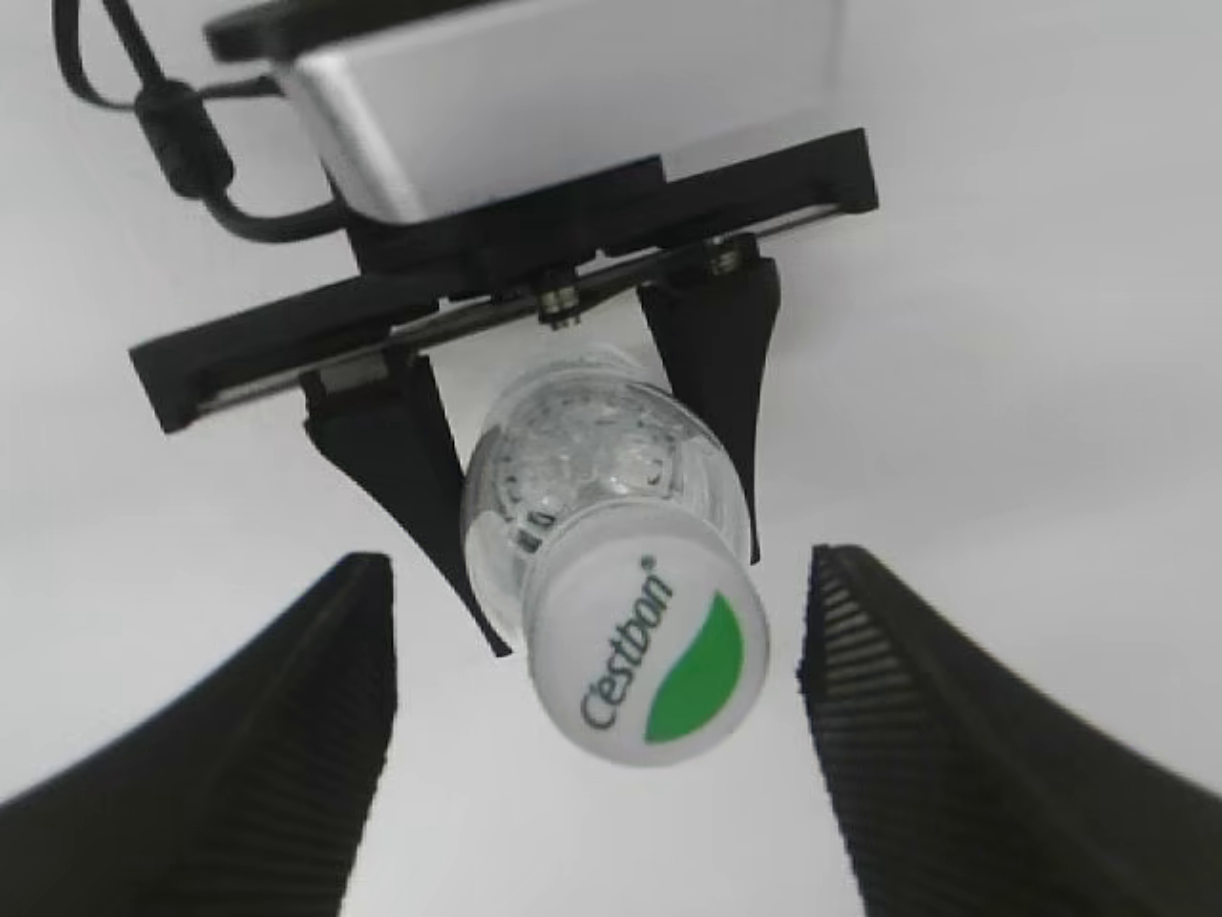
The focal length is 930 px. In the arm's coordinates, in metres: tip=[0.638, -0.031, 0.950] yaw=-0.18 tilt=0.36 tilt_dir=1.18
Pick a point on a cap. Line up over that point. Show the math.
Cap: pixel (650, 652)
Spot straight below the gripper: (606, 620)
Offset right in the image ≈ 0.006 m
Offset up in the image ≈ -0.003 m
Image right, in the arm's axes = (cos(yaw), sin(yaw)) = (cos(-0.18), sin(-0.18)) = (0.984, -0.179)
Image up, in the arm's axes = (-sin(yaw), cos(yaw)) = (0.179, 0.984)
Move = offset right * image right + offset up * image up = 0.006 * (0.984, -0.179) + (-0.003) * (0.179, 0.984) = (0.005, -0.004) m
Target = tip + move = (0.638, -0.031) + (0.005, -0.004) = (0.643, -0.035) m
Length of the move = sqrt(0.005^2 + (-0.004)^2) = 0.006 m
Lined up already (within 0.02 m)? 0.006 < 0.02, so yes
